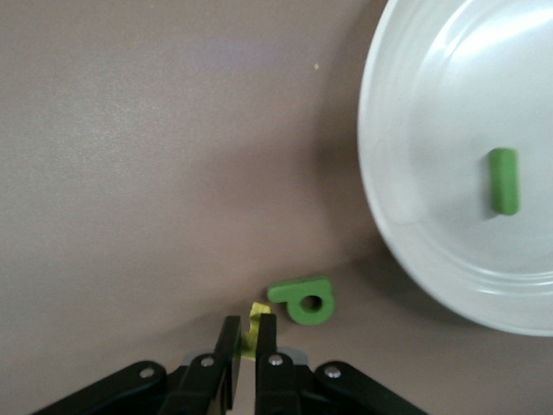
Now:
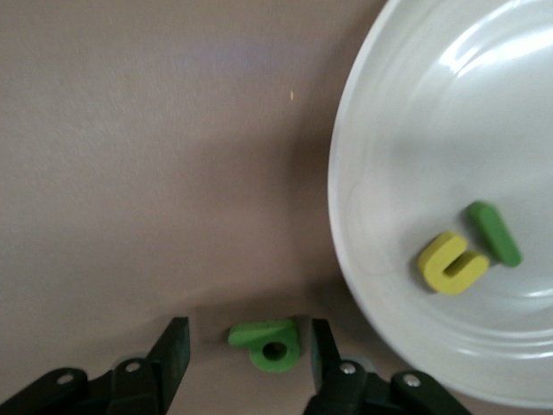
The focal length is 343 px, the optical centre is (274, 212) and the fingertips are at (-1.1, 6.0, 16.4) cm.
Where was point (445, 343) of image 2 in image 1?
[466, 285]
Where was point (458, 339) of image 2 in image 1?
[477, 281]
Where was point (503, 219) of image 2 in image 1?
[516, 164]
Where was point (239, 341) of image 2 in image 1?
[278, 296]
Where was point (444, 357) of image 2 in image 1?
[466, 295]
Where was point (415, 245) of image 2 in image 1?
[436, 203]
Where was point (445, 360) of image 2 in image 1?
[467, 298]
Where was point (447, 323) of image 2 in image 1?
[466, 269]
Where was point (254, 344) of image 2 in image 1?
[292, 299]
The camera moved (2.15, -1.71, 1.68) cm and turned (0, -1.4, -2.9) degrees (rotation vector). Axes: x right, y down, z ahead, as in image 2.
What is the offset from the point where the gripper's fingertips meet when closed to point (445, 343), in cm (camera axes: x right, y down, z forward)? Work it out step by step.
Same point in image 1: (466, 285)
Lens distortion: small
With the camera's turn undone = (466, 285) rotated by (0, 1.4, 2.9) degrees = (473, 296)
Disparity in y = 296 − 343 = -47 px
Pixels from centre = 296 − 212 = 84 px
Depth = (focal length × move down − pixels from centre × move ahead) ÷ disparity = (343 × (-1.71) − 84 × 1.68) ÷ (-47) = (-586.53 − 141.12) ÷ (-47) = -727.65 ÷ (-47) = 15.5 cm
Right of the camera = (x − centre x) × depth ÷ focal length = (445 − 274) × 15.5 ÷ 343 = 7.7 cm
Down from the camera = (y − centre y) × depth ÷ focal length = (343 − 212) × 15.5 ÷ 343 = 5.9 cm
From the fingertips = (right, down, depth) − fingertips = (7.7, 5.9, 15.5) − (-1.1, 6.0, 16.4) = (8.8, -0.1, -0.9) cm
Between the fingers? no
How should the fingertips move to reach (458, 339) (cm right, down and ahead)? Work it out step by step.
Same point in image 1: (477, 281)
Lens distortion: small
With the camera's turn undone = (477, 281) rotated by (0, 1.4, 2.9) degrees = (485, 293)
Disparity in y = 293 − 339 = -46 px
Pixels from centre = 293 − 212 = 81 px
Depth = (focal length × move down − pixels from centre × move ahead) ÷ disparity = (343 × (-1.71) − 81 × 1.68) ÷ (-46) = (-586.53 − 136.08) ÷ (-46) = -722.61 ÷ (-46) = 15.7 cm
Right of the camera = (x − centre x) × depth ÷ focal length = (458 − 274) × 15.7 ÷ 343 = 8.4 cm
Down from the camera = (y − centre y) × depth ÷ focal length = (339 − 212) × 15.7 ÷ 343 = 5.8 cm
From the fingertips = (right, down, depth) − fingertips = (8.4, 5.8, 15.7) − (-1.1, 6.0, 16.4) = (9.5, -0.2, -0.7) cm
Between the fingers? no
